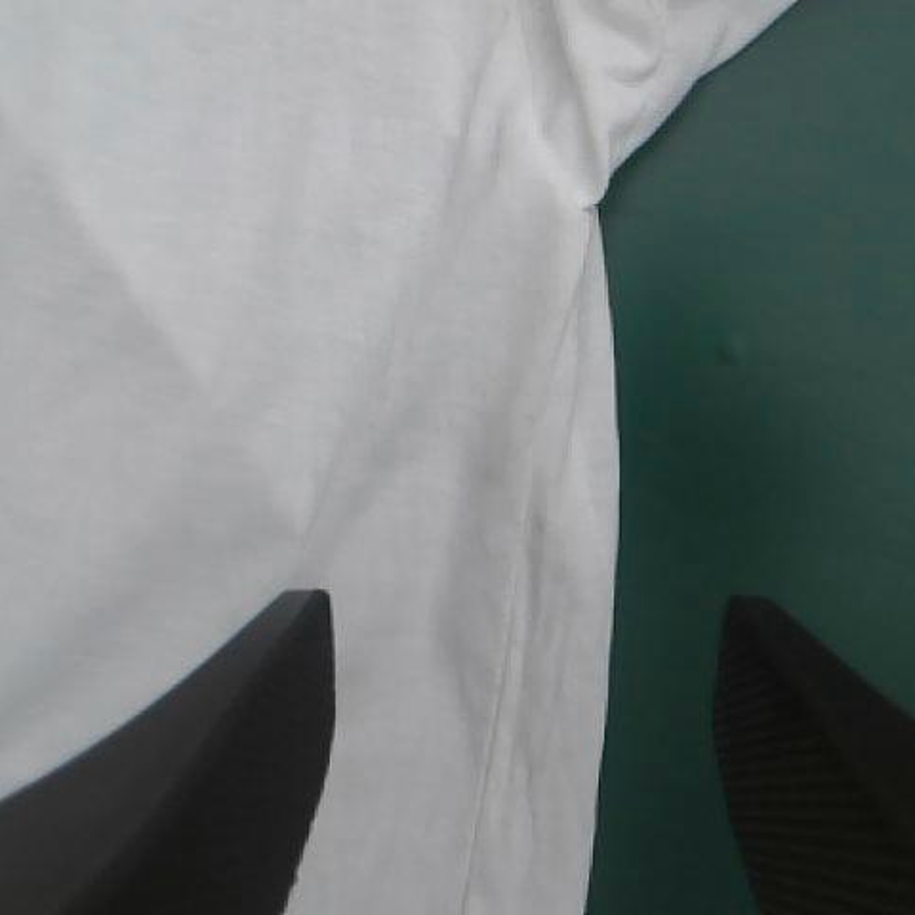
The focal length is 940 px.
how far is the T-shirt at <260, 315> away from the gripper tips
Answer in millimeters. 127 millimeters
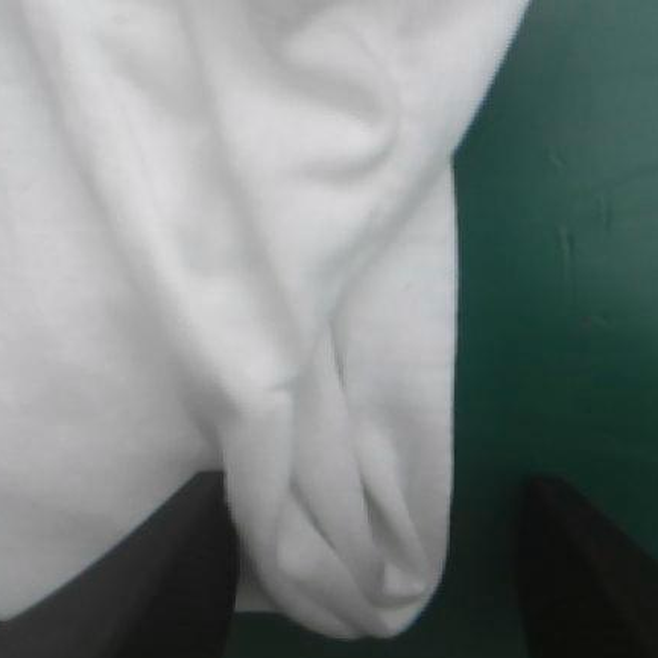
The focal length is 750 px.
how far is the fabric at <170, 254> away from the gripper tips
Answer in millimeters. 55 millimeters
